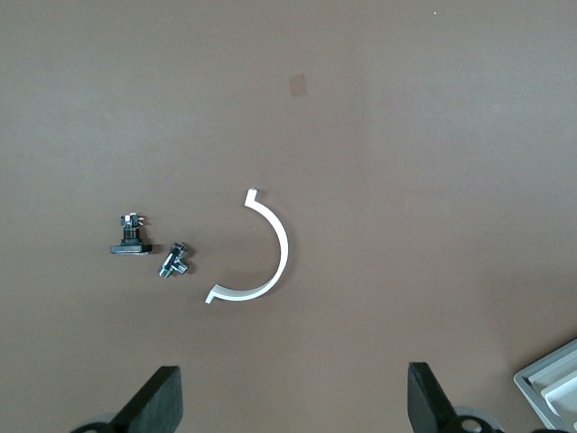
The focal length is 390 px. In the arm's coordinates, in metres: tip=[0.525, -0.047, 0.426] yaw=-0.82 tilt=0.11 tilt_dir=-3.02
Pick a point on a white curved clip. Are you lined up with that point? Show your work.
White curved clip: at (284, 251)
Spot straight below the gripper: (333, 218)
Error right in the image ≈ -0.074 m
Error up in the image ≈ -0.050 m
Image right, in the arm's axes = (cos(yaw), sin(yaw)) = (cos(-0.82), sin(-0.82)) = (0.682, -0.731)
Image up, in the arm's axes = (-sin(yaw), cos(yaw)) = (0.731, 0.682)
Move = error right × image right + error up × image up = -0.074 × (0.682, -0.731) + (-0.050) × (0.731, 0.682) = (-0.087, 0.020) m
Goal = tip + move = (0.525, -0.047) + (-0.087, 0.020) = (0.438, -0.027) m
Length of the move = √((-0.087)² + 0.020²) = 0.089 m
Lined up (within 0.02 m)? 0.089 ≥ 0.02, so no
